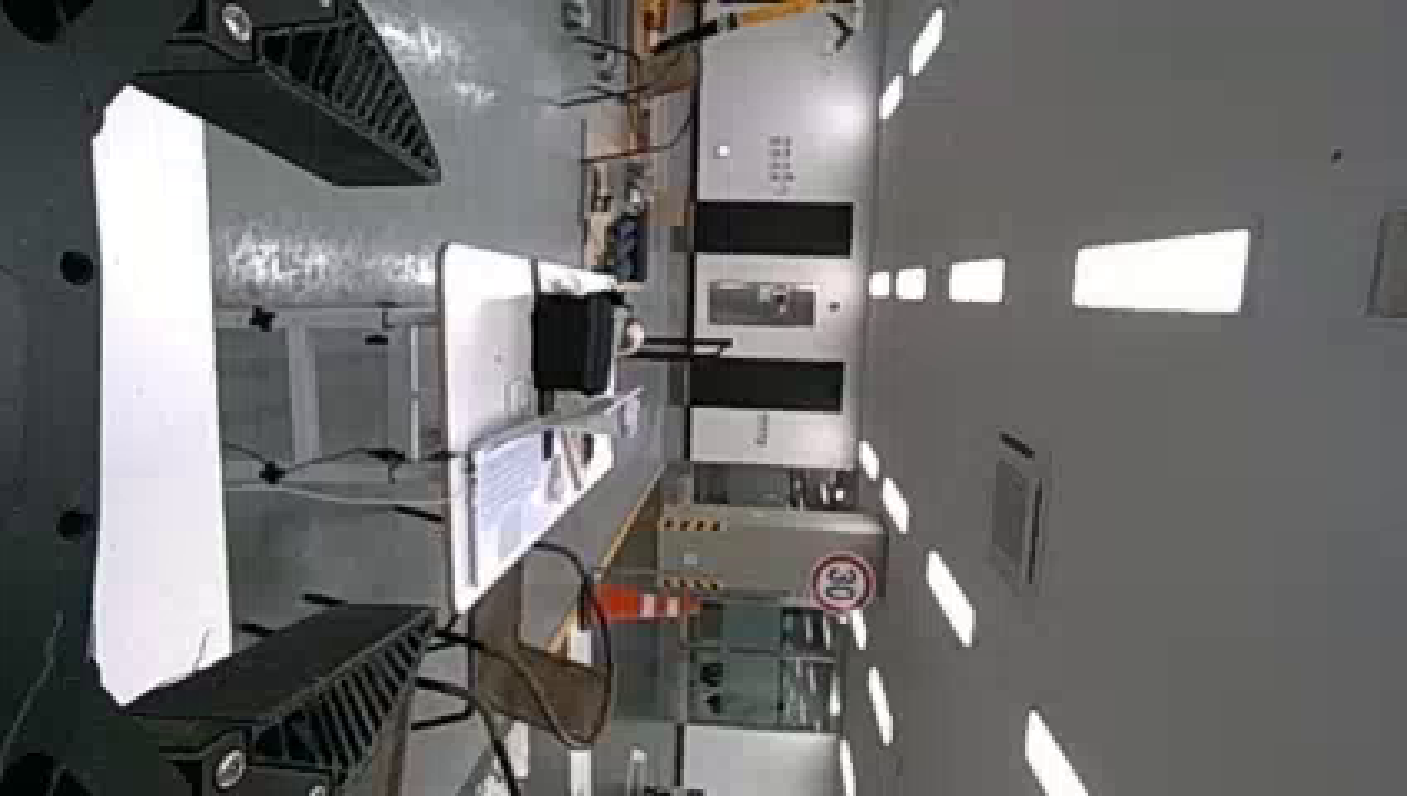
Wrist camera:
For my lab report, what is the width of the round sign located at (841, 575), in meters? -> about 0.460 meters
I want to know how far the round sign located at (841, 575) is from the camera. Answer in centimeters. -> about 520.0 centimeters
